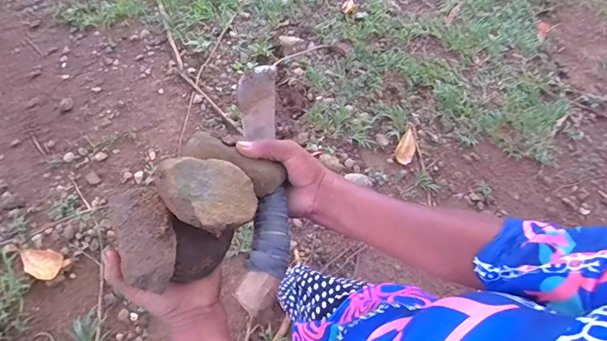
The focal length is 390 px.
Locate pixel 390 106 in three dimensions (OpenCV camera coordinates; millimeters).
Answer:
(413, -306, 1877)

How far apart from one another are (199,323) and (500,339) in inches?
10.66

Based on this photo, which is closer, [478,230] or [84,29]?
[478,230]

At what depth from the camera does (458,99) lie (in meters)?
2.014

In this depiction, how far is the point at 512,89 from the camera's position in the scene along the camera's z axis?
2.170m

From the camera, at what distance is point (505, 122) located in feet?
6.635

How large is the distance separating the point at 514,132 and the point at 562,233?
6.280ft

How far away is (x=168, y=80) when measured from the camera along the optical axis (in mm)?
1832

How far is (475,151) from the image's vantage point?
1.863 m

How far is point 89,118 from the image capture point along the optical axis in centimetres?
169.2

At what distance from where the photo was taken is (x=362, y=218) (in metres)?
0.419

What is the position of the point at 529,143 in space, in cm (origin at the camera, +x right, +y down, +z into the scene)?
(114.5, -13.6, 199.3)

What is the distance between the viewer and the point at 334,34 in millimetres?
2063

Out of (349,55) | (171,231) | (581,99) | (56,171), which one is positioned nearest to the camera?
(171,231)

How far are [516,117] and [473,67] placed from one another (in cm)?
36.8

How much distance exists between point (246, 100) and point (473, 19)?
7.575ft

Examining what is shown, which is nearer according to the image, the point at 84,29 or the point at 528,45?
the point at 84,29

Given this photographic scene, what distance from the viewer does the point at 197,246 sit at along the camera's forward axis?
39.2cm

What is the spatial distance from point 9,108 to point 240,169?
1.797 meters

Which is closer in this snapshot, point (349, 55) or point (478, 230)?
point (478, 230)

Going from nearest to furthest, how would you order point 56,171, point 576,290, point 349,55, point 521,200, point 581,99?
point 576,290, point 56,171, point 521,200, point 349,55, point 581,99

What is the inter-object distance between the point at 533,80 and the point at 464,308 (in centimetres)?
244.8

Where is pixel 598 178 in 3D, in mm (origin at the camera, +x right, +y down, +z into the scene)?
(1474, 41, 1969)
